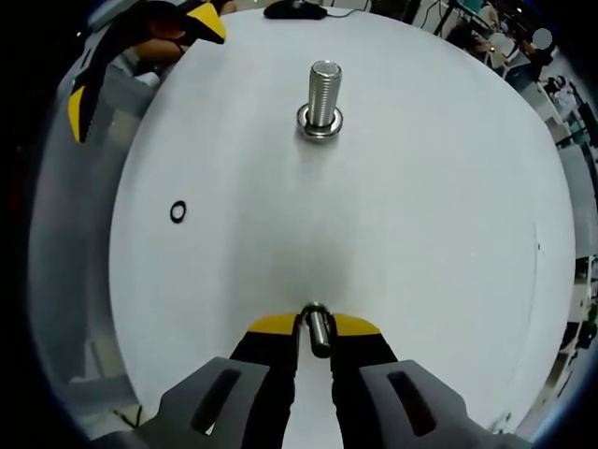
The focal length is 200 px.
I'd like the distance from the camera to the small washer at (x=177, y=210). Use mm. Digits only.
140
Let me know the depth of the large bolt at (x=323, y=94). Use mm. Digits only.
100
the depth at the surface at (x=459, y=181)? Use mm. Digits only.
146
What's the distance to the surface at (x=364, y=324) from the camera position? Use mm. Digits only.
89
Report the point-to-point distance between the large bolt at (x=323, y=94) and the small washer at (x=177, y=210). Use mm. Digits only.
141
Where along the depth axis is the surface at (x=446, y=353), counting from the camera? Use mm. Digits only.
124
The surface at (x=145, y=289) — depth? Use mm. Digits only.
131
